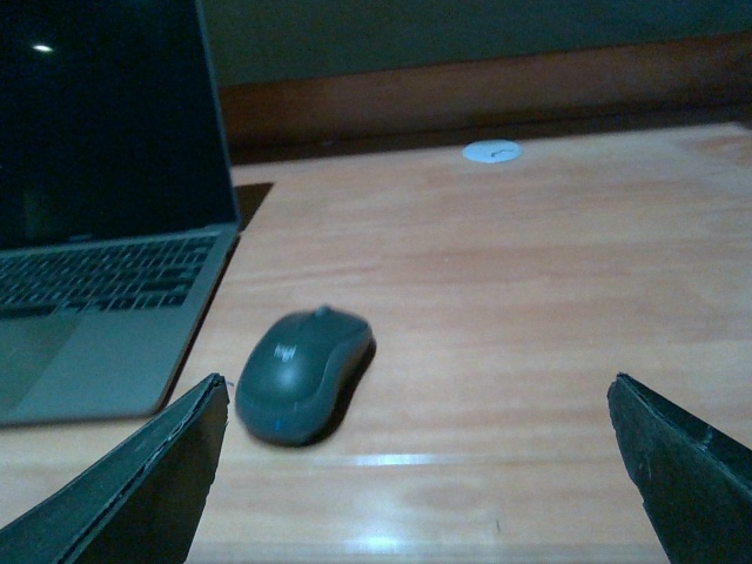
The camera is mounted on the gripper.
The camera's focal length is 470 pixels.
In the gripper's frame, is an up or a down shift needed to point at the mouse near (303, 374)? Down.
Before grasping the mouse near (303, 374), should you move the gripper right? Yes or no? No.
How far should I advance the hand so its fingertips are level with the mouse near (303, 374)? 4.1 inches.
